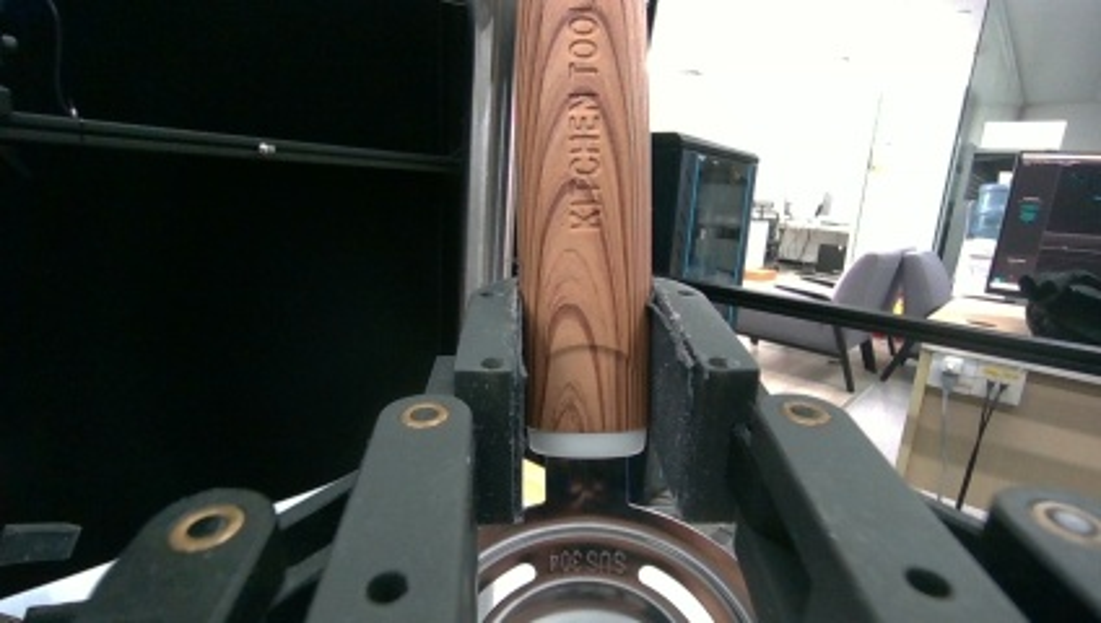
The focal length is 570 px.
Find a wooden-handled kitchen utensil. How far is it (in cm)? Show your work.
Location: (582, 221)
Endpoints: (518, 229), (650, 229)
Apparent size = 650 - 518 = 132 px
Physical size ~ 2.4 cm
Depth = focal length * physical size / apparent size = 570 * 2.4 / 132 = 10.4 cm
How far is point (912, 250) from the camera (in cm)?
313.3
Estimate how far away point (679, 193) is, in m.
1.56
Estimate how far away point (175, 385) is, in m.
1.03
